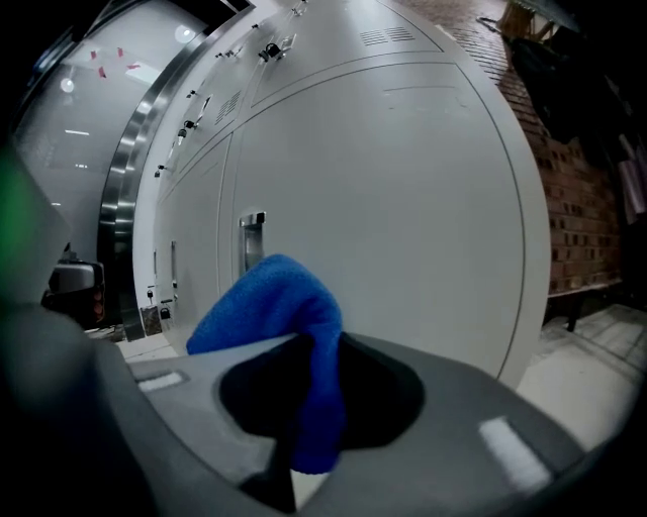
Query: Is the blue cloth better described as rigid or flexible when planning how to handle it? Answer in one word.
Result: Flexible
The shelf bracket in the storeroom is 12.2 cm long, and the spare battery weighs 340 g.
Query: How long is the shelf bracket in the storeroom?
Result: The shelf bracket is 12.2 cm long.
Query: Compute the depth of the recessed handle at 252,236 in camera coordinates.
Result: 14.8 cm
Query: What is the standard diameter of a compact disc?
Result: A standard compact disc is 12 centimetres in diameter.
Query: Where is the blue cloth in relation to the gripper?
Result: The blue cloth is between the jaws of the gripper.
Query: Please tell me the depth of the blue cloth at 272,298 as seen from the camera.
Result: 9.7 cm
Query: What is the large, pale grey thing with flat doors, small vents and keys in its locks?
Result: It is a cabinet with lockable doors.
